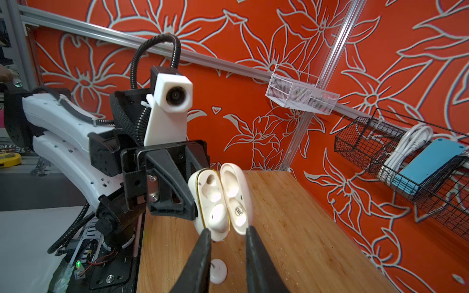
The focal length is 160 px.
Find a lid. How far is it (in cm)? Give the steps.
Location: (234, 195)
Opposite edges: (226, 201), (250, 195)
Span in the image = √((250 - 226)² + (201 - 195)²) = 25 px
True span ≈ 2.1 cm
Depth = focal length · true span / span in the image = 160 · 2.1 / 25 = 13.4 cm
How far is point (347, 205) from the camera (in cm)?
66.7
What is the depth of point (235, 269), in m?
0.428
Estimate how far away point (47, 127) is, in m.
0.328
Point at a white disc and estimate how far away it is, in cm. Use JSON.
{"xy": [218, 272], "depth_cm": 39.4}
